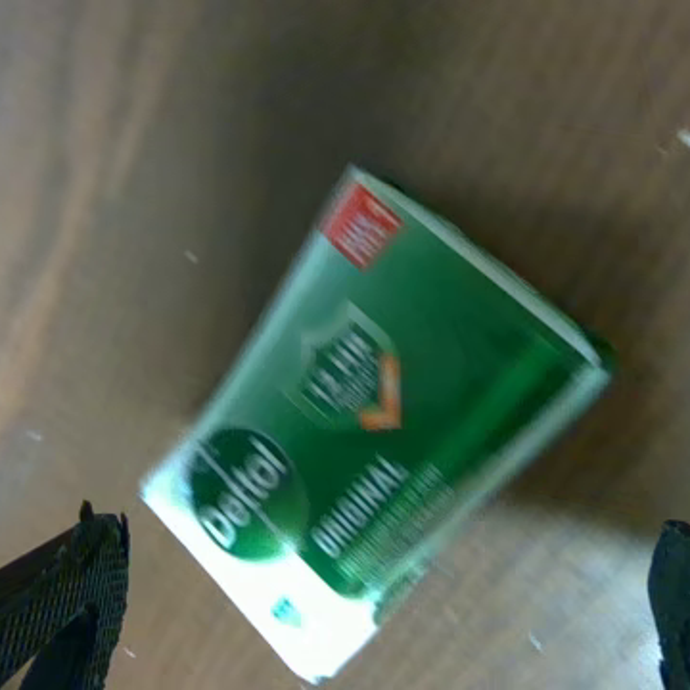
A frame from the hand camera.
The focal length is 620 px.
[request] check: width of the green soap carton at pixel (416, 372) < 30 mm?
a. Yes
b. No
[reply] b
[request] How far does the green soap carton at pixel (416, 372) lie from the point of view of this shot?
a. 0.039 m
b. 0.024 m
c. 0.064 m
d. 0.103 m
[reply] d
